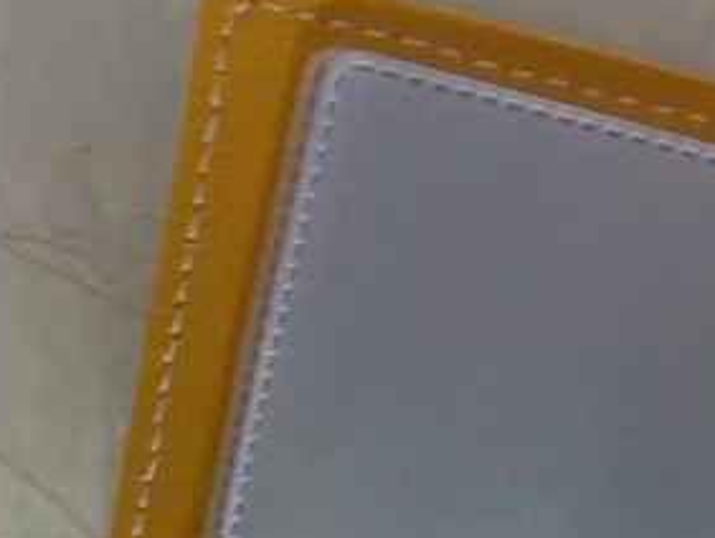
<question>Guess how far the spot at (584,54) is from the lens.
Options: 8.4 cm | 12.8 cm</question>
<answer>8.4 cm</answer>
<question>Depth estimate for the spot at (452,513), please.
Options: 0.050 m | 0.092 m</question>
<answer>0.092 m</answer>
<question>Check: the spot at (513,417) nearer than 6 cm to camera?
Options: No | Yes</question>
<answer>No</answer>
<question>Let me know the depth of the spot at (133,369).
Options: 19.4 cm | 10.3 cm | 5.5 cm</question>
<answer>10.3 cm</answer>
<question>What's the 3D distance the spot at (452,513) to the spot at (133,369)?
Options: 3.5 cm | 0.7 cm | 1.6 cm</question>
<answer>3.5 cm</answer>
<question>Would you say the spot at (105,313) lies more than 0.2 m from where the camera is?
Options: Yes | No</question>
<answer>No</answer>
